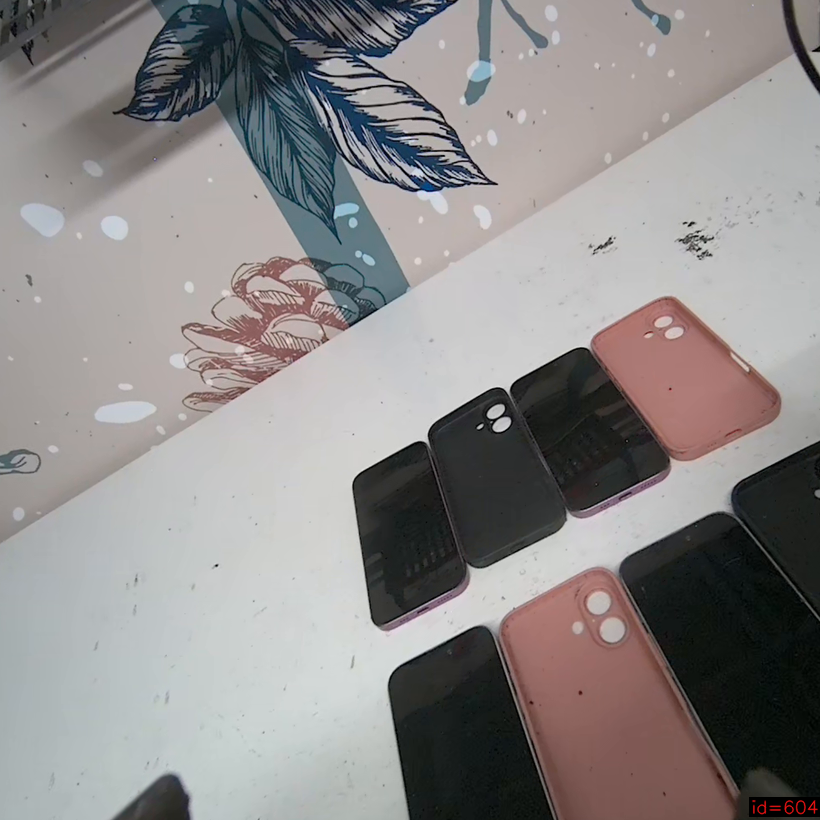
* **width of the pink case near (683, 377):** 0.079 m.
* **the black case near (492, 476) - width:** 0.078 m.
